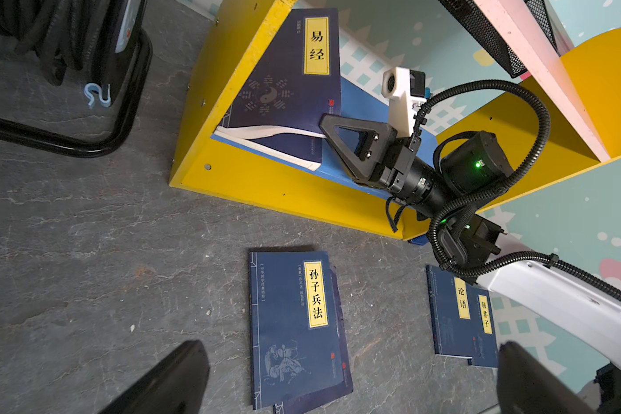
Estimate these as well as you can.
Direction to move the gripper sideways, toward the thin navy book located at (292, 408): left.
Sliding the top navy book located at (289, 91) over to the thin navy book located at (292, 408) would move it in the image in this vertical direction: down.
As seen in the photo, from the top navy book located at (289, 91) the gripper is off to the right.
